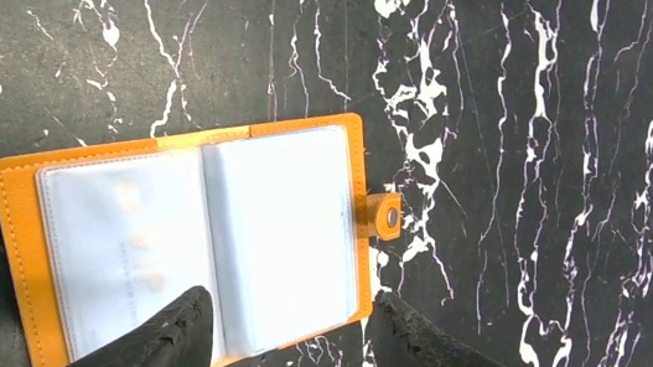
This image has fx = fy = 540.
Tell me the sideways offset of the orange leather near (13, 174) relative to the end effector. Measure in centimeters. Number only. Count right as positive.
-9.3
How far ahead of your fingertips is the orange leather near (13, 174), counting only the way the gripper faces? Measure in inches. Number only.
1.8
